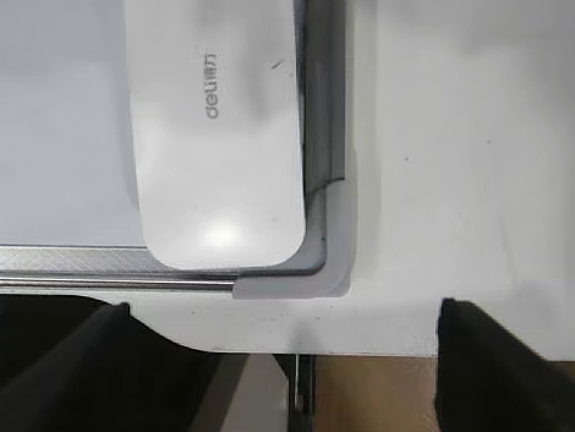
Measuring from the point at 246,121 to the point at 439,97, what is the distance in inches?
3.39

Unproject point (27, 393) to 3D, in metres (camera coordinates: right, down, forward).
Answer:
(-0.035, 0.024, 0.082)

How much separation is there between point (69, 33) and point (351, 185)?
141 mm

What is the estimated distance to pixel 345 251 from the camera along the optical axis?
257 millimetres

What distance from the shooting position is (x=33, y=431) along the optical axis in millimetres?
75

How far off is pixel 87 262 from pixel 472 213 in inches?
6.77

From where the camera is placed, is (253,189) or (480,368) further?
(253,189)

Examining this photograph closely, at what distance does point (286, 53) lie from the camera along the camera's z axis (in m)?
0.235

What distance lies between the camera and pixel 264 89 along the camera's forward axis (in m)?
0.236

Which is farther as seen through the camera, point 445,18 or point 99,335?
point 445,18

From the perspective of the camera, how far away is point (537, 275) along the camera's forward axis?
266 millimetres

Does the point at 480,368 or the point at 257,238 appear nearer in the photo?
the point at 480,368

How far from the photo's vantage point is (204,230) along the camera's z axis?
0.241m

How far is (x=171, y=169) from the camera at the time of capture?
24.0 centimetres

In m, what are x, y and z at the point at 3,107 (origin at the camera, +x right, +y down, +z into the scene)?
(-0.127, -0.049, 0.270)

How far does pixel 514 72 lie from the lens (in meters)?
0.257

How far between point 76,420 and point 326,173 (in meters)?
0.186

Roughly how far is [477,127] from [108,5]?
6.64 inches

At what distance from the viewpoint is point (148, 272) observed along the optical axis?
26.8 cm

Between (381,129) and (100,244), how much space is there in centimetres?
13.6

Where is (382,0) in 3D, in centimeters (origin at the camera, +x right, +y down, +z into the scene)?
(4.0, -9.2, 25.7)
